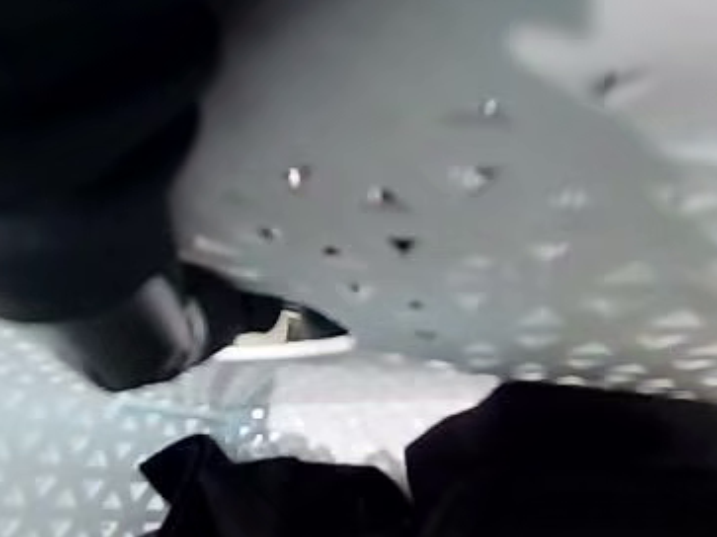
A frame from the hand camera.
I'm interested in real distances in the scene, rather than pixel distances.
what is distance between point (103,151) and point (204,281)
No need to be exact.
It comes to 2 inches.
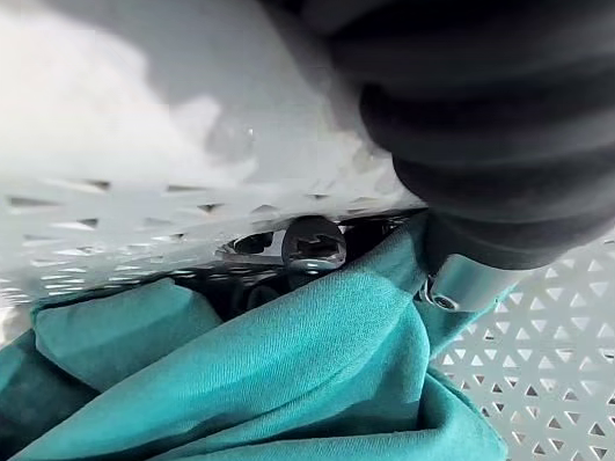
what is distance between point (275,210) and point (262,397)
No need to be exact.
It comes to 2 inches.
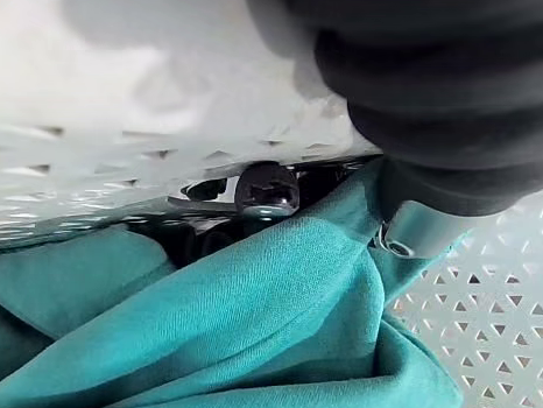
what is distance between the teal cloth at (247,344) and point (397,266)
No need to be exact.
It comes to 2 inches.
